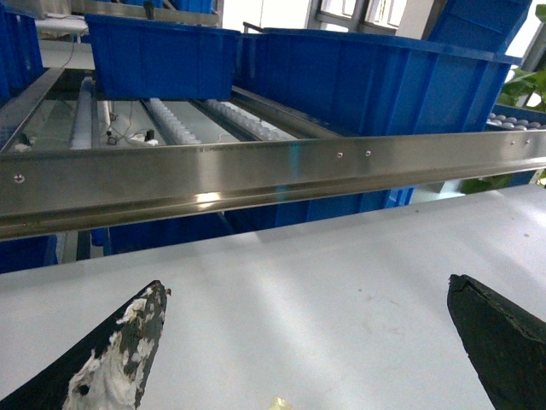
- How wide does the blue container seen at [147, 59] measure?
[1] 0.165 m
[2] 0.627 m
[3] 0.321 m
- [1] 0.165 m
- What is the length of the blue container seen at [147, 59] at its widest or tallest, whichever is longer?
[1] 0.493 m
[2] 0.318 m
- [2] 0.318 m
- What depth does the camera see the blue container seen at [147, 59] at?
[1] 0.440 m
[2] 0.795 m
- [2] 0.795 m
